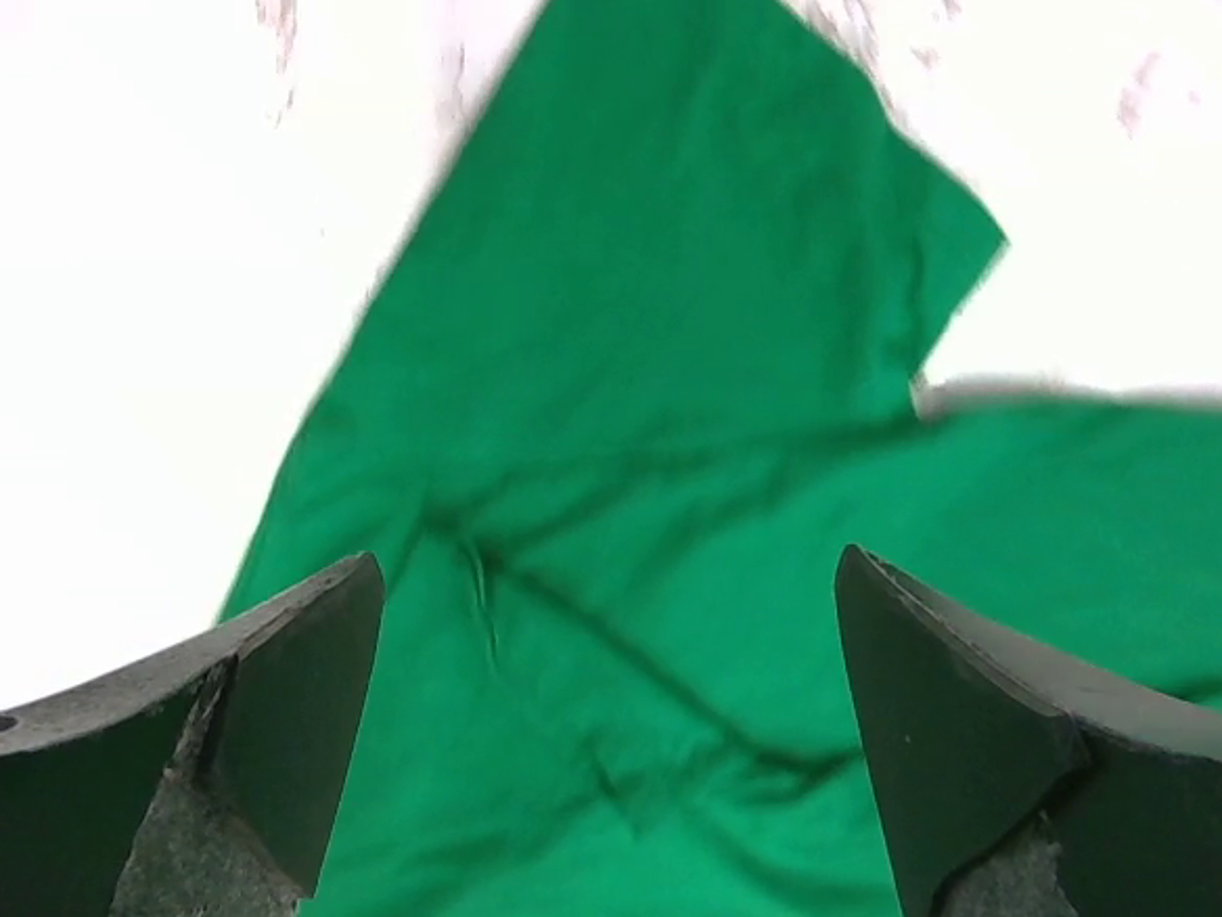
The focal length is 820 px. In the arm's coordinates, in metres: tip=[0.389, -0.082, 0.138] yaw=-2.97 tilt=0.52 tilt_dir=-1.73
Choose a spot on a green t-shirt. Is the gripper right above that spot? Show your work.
Green t-shirt: at (609, 423)
Where the gripper would land: (539, 382)
Offset right in the picture ~ 0.024 m
Offset up in the picture ~ -0.016 m
Picture right, in the arm's axes = (cos(yaw), sin(yaw)) = (cos(-2.97), sin(-2.97)) = (-0.985, -0.171)
Picture up, in the arm's axes = (-sin(yaw), cos(yaw)) = (0.171, -0.985)
Move = offset right * picture right + offset up * picture up = 0.024 * (-0.985, -0.171) + (-0.016) * (0.171, -0.985) = (-0.026, 0.012) m
Target = tip + move = (0.389, -0.082) + (-0.026, 0.012) = (0.363, -0.070) m
Length of the move = sqrt((-0.026)**2 + 0.012**2) = 0.029 m
Lined up (within 0.02 m)? 0.029 >= 0.02, so no
